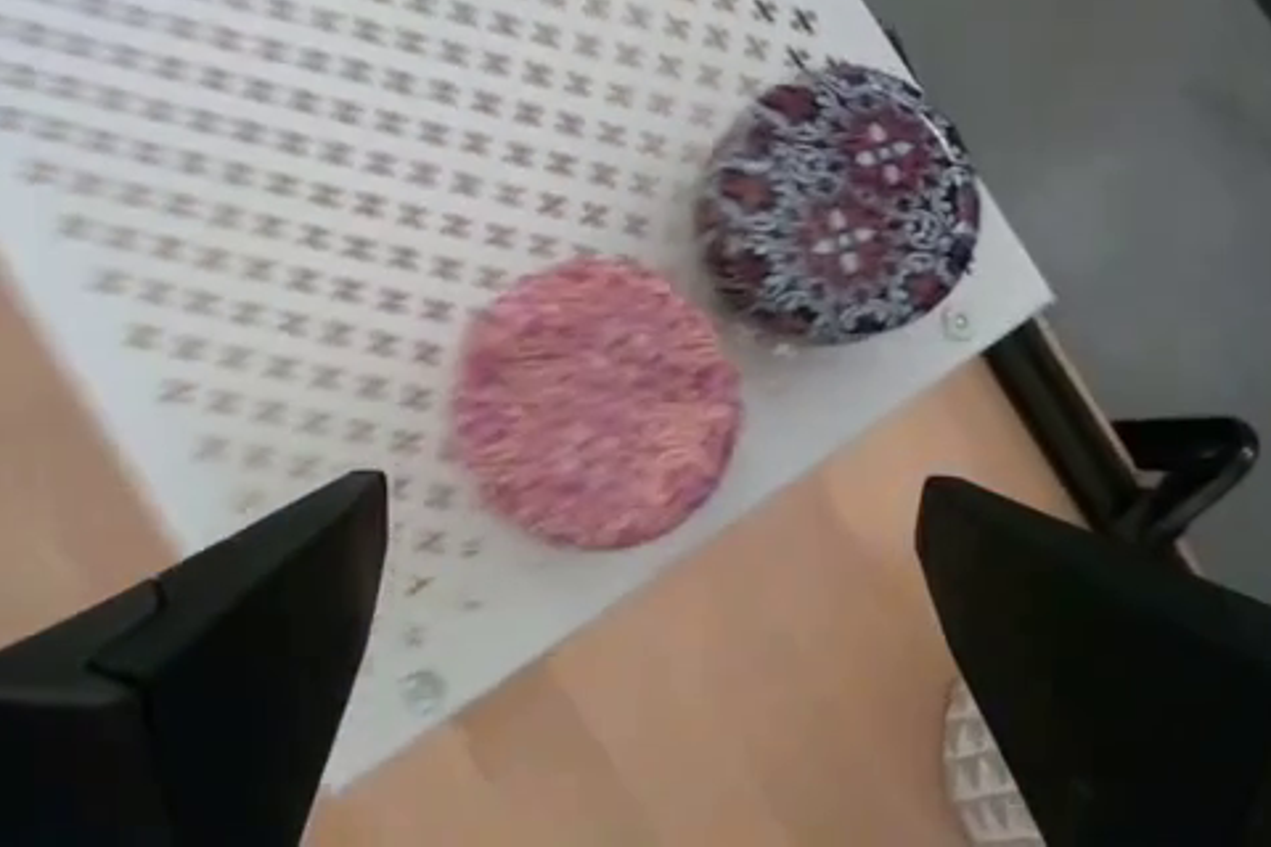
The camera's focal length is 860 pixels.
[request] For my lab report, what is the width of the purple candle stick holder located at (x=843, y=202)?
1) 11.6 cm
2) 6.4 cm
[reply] 2) 6.4 cm
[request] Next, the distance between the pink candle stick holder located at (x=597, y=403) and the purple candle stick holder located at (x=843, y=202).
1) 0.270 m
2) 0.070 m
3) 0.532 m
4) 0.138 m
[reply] 2) 0.070 m
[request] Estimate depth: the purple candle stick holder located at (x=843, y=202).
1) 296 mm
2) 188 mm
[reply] 2) 188 mm
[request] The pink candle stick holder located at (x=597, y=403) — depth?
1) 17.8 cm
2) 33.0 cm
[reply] 1) 17.8 cm
